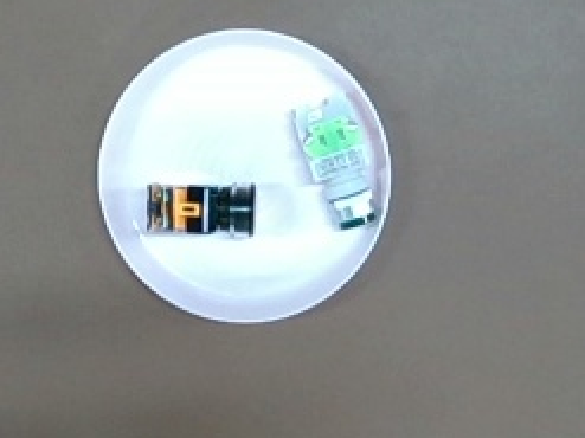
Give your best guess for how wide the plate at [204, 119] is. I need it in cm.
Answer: About 18.4 centimeters, judging by the image.
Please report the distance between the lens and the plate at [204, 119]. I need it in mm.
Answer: The camera is 587 millimeters from the plate at [204, 119].
